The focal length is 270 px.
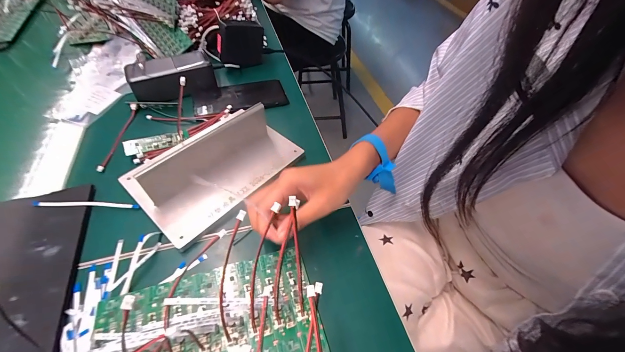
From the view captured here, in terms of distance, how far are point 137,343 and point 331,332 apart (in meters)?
0.16

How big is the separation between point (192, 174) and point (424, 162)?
290 millimetres

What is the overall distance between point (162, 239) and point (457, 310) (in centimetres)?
41.4

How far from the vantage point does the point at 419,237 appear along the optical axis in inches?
16.16

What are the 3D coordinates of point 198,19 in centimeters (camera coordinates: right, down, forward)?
(-21.8, -29.9, 51.2)

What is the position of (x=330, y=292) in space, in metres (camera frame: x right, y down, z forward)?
(0.019, 0.120, 0.274)

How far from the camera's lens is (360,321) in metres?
0.26

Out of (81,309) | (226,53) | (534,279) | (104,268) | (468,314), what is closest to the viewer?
(81,309)

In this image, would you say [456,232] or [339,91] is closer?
[456,232]

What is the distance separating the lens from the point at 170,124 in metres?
0.45

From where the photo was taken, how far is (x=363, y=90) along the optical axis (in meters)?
1.72

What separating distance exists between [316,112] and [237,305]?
1429 mm

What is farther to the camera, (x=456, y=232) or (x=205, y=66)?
(x=205, y=66)

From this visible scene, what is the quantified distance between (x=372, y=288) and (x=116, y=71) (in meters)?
0.55

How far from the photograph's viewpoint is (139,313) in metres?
0.25

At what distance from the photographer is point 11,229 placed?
29.7 centimetres

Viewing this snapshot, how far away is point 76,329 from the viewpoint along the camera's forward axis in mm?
245

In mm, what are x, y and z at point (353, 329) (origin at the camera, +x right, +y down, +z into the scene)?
(39, 147, 256)

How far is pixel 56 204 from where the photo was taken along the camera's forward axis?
316 mm

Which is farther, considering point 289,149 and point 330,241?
point 289,149

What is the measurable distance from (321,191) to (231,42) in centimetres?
37.1

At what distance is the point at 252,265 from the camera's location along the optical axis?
0.28 metres

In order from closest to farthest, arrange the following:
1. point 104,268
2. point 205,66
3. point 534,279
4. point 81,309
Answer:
1. point 81,309
2. point 104,268
3. point 534,279
4. point 205,66
